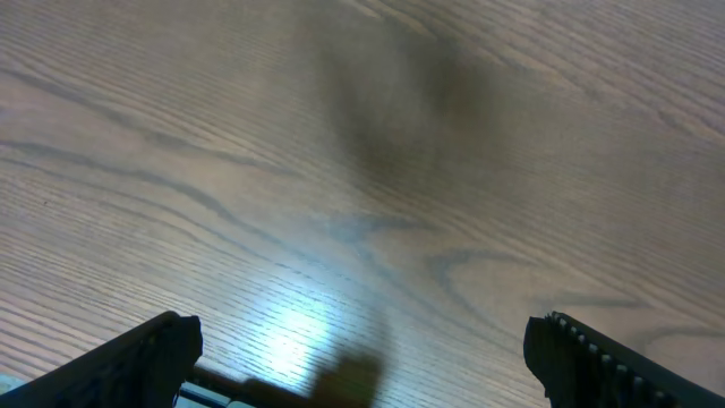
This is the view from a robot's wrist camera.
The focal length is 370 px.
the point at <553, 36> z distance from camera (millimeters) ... 380
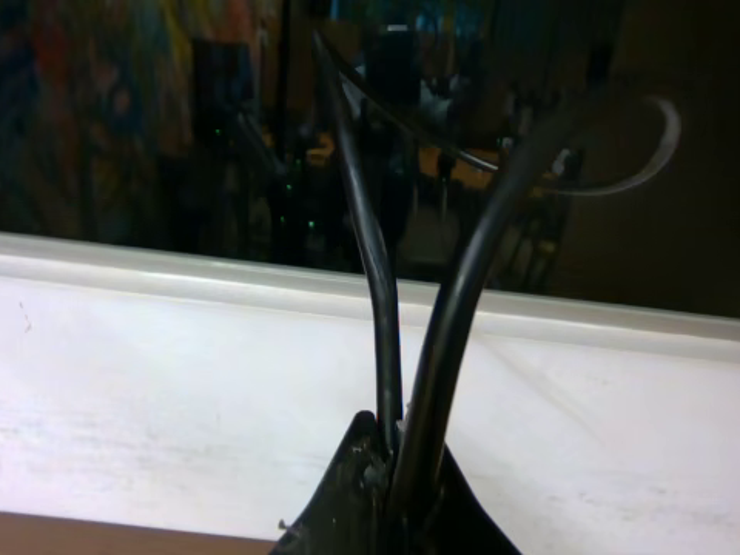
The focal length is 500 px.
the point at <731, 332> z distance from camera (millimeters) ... 517
